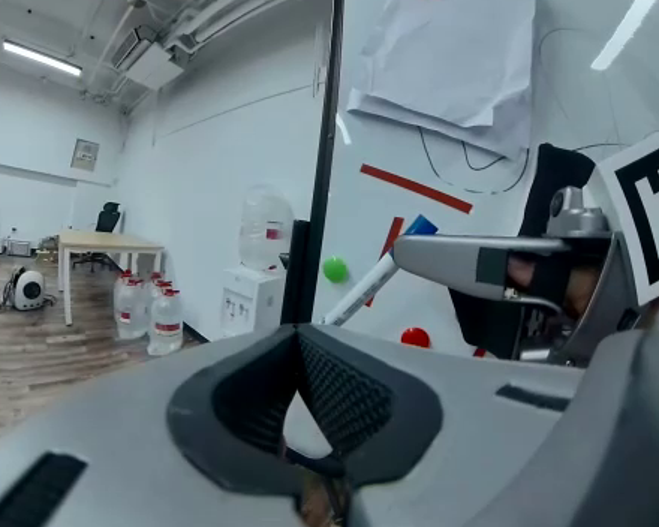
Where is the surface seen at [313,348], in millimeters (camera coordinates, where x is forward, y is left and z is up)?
(98, 6, -37)

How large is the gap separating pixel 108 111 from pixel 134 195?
6.620 ft

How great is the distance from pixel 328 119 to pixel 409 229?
20.0 cm

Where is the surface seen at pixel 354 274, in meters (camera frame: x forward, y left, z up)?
(0.268, -0.029, -0.013)

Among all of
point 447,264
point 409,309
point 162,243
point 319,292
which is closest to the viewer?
point 447,264

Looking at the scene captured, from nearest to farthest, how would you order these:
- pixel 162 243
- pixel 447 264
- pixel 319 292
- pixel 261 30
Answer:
pixel 447 264 < pixel 319 292 < pixel 261 30 < pixel 162 243

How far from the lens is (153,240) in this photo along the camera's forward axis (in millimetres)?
2162

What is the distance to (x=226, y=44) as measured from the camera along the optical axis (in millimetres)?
1528

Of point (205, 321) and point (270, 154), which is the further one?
point (205, 321)

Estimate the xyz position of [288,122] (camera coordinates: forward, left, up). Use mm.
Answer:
(1330, 262, 964)

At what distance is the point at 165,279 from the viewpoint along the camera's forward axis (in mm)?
2067

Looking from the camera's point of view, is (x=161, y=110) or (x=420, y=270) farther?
(x=161, y=110)

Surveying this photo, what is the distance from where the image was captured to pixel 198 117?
5.696ft

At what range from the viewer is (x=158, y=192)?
6.873ft

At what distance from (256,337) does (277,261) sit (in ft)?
4.029

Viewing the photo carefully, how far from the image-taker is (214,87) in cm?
162.0

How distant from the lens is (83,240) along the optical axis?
141.1 cm

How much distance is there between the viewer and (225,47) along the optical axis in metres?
1.536

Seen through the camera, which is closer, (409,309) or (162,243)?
(409,309)

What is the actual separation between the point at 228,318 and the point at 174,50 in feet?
9.154

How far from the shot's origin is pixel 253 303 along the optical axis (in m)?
1.182

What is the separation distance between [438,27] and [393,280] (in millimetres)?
331

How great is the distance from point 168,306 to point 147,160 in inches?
85.82
